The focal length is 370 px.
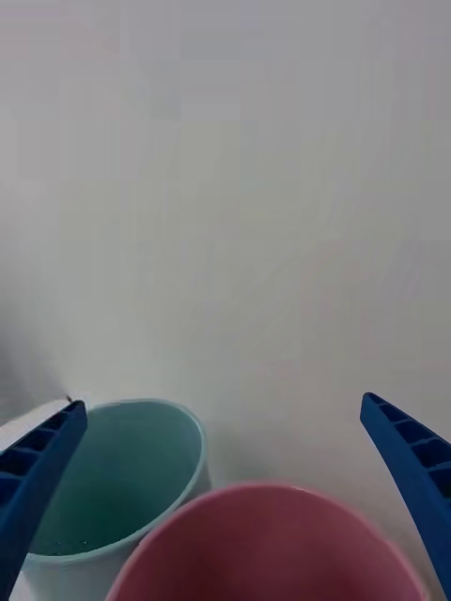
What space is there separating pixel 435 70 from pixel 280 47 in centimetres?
10.9

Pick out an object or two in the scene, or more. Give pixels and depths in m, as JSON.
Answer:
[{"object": "pink bin", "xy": [262, 534], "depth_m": 0.270}, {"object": "light blue bin", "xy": [123, 488], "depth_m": 0.395}]

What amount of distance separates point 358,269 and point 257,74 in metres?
0.170

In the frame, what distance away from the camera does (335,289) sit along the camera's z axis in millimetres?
305

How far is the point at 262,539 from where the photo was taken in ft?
0.889

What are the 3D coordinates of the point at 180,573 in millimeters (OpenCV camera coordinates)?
(-28, 189, 255)

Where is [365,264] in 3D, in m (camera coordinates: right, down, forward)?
(0.111, -0.030, 0.286)

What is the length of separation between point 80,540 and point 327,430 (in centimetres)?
26.4

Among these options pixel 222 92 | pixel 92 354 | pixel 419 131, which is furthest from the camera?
pixel 92 354

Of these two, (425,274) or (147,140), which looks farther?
(147,140)

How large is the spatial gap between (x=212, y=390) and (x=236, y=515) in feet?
0.584

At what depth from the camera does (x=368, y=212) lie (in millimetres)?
272

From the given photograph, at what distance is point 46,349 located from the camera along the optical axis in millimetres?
764

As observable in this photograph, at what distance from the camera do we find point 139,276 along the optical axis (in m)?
0.464

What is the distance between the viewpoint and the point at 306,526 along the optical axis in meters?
0.257

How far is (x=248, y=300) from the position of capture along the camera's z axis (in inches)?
14.12

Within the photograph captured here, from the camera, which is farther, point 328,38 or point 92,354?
point 92,354

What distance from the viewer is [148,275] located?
450 mm
